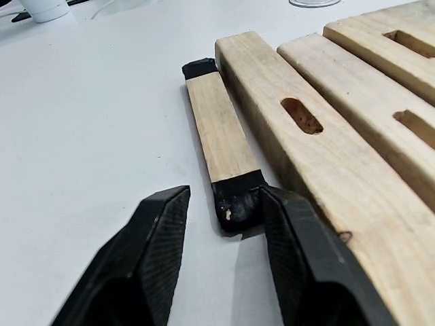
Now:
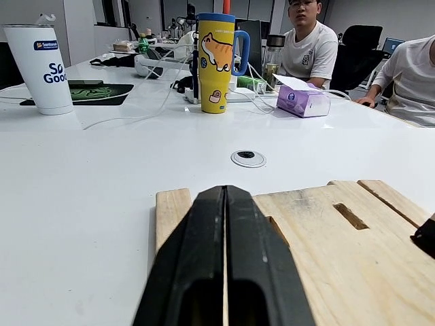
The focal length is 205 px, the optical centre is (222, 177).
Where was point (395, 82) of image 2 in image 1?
out of view
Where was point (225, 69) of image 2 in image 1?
out of view
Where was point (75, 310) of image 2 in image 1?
[173, 172]
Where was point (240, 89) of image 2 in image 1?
out of view
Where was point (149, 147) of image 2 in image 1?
[175, 17]
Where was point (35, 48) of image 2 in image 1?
out of view
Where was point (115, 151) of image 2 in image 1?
[137, 30]
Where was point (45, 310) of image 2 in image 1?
[139, 179]
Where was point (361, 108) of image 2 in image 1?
out of view
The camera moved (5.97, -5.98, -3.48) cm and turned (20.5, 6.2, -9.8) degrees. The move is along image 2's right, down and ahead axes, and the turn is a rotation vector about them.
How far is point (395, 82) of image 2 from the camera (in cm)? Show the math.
Match in image 1: out of view, so can't triangulate
Depth: about 116.1 cm
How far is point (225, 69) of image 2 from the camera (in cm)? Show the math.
Match in image 1: out of view, so can't triangulate
Depth: about 49.9 cm
